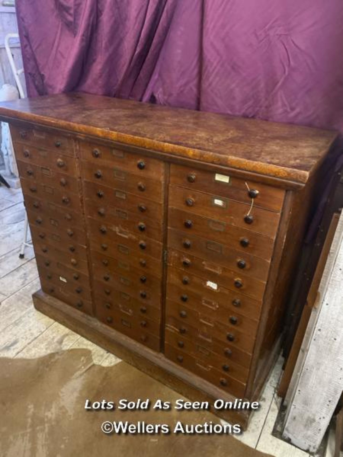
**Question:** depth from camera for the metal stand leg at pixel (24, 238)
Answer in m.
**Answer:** 2.53 metres

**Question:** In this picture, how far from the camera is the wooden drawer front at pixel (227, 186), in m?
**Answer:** 1.35 metres

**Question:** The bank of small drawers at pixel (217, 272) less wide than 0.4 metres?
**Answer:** yes

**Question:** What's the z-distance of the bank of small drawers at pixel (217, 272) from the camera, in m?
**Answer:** 1.48 metres

